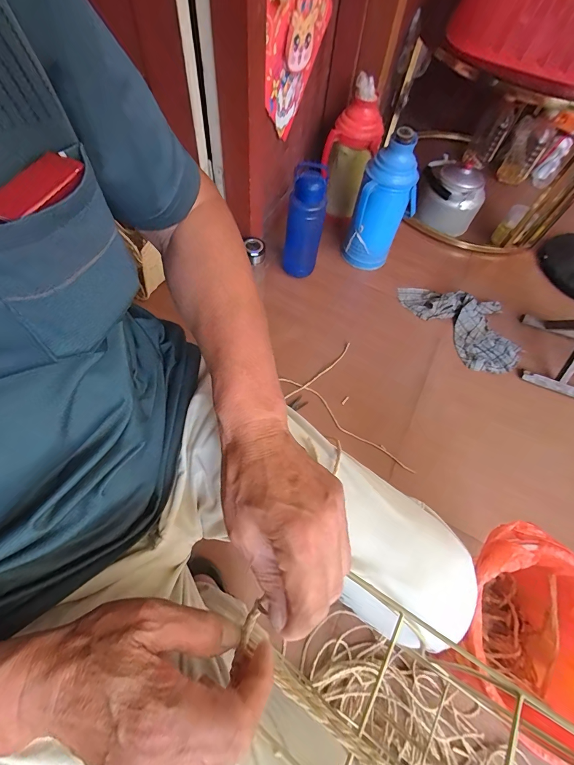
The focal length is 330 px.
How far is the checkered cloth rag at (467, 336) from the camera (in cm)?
101.4
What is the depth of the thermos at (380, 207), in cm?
97.4
